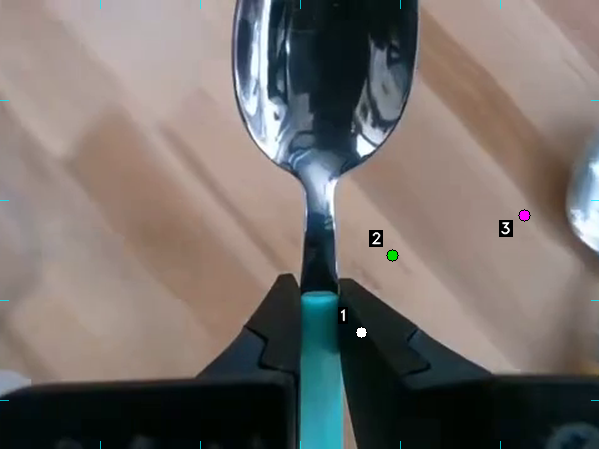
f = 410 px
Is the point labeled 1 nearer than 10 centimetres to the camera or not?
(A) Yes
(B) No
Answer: (A)
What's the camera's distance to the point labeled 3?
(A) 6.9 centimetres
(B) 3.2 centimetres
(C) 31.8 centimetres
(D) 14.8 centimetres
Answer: (D)
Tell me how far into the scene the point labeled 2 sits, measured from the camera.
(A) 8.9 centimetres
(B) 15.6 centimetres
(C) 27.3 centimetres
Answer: (B)
